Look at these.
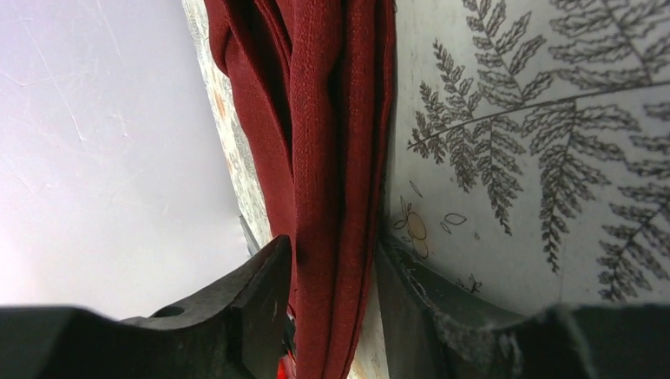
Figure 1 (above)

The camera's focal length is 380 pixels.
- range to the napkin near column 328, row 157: 12.8 centimeters.
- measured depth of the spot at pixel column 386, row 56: 10.8 centimeters.
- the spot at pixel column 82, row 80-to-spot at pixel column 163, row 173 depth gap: 10.0 centimeters.
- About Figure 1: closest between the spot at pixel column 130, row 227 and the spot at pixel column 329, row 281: The spot at pixel column 329, row 281.
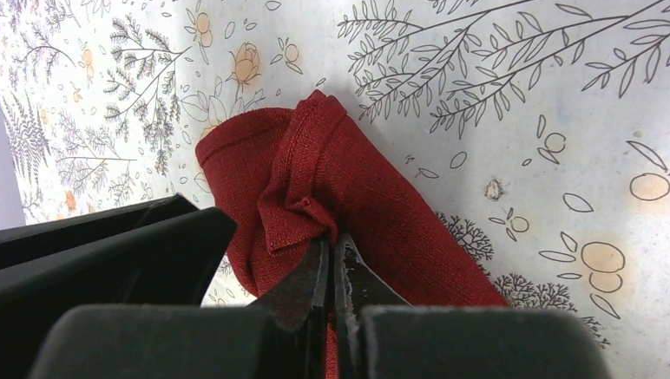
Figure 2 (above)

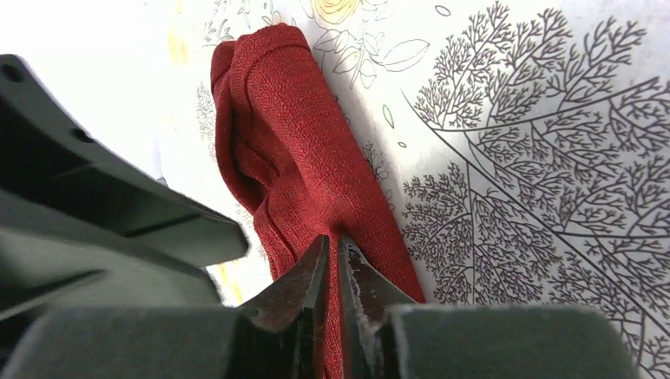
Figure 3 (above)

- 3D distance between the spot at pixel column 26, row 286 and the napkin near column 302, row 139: 9.9 centimeters.
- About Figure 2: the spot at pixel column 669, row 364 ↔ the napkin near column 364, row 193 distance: 10.4 centimeters.
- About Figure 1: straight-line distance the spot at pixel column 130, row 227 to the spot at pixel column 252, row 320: 71.9 centimeters.
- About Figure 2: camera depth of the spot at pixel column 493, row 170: 12.6 centimeters.
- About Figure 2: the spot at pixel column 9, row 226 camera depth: 47.6 centimeters.
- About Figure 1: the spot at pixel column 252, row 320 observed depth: 7.9 centimeters.
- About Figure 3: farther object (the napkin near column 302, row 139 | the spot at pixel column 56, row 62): The spot at pixel column 56, row 62.
